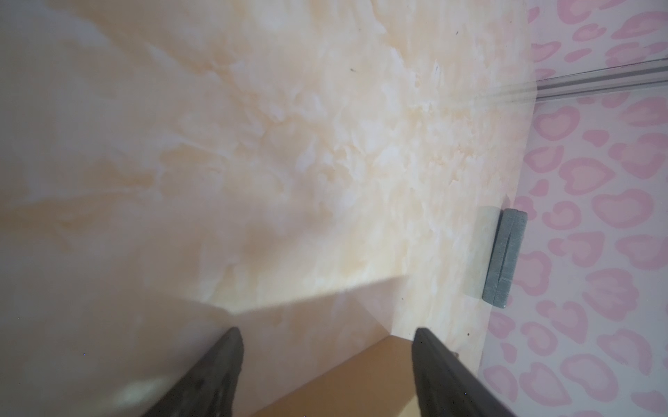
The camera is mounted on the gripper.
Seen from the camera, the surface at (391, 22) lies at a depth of 5.4 inches.
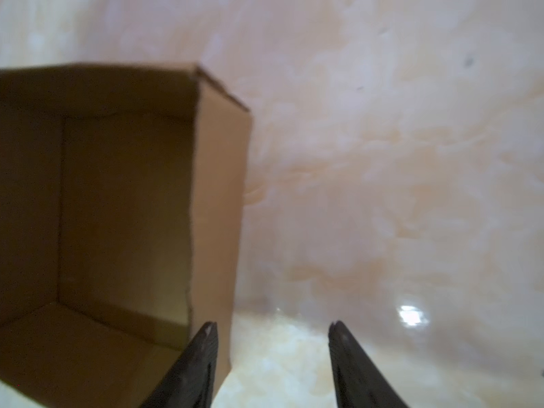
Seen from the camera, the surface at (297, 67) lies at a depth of 4.8 inches.
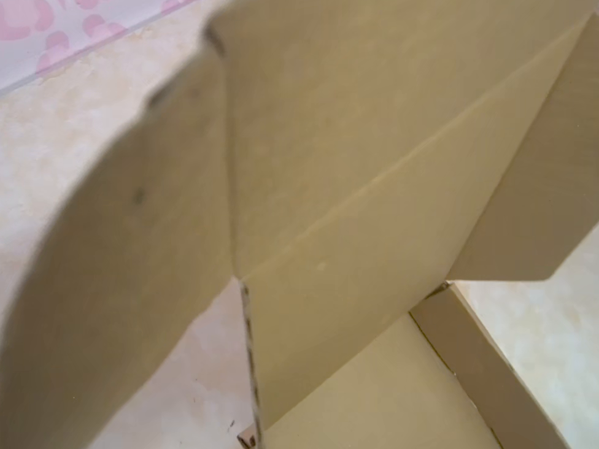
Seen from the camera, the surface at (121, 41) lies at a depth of 21.8 inches.
